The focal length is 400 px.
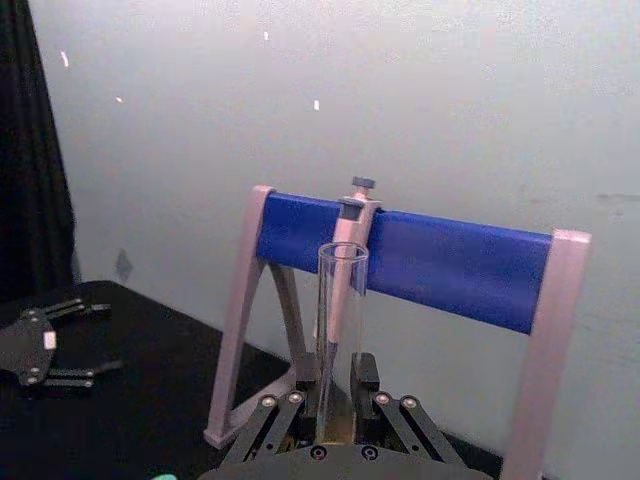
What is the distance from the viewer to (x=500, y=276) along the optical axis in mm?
273

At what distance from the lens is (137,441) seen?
421mm

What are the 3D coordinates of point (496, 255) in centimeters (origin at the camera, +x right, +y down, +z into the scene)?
(12.6, 1.1, 27.6)

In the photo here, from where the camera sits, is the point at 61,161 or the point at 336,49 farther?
the point at 61,161

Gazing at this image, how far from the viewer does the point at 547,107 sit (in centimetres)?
33.7

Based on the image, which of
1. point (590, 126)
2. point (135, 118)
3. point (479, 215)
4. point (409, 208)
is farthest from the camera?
point (135, 118)

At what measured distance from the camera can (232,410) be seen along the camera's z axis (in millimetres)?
455

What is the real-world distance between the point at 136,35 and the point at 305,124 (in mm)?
378

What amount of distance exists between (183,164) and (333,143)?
0.967 ft

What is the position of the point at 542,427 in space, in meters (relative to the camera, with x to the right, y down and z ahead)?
(0.145, 0.121, 0.252)

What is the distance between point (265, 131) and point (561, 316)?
0.41 meters

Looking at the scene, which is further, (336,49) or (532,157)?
(336,49)

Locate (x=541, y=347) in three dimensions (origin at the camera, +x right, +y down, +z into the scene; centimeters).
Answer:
(14.5, 6.9, 25.2)

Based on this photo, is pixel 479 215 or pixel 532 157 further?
pixel 479 215

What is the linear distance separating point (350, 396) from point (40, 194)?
0.97 metres

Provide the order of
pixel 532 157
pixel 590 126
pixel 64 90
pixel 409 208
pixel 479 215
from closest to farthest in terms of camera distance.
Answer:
pixel 590 126 → pixel 532 157 → pixel 479 215 → pixel 409 208 → pixel 64 90

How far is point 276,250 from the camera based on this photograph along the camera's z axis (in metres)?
0.39

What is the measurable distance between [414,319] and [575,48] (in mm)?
299

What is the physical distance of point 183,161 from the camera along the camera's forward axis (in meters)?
0.64

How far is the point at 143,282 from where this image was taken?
79.4cm

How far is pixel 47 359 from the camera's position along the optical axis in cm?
34.2

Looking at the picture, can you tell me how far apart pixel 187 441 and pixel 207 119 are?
0.43 metres

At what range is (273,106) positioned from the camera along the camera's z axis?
51.1cm
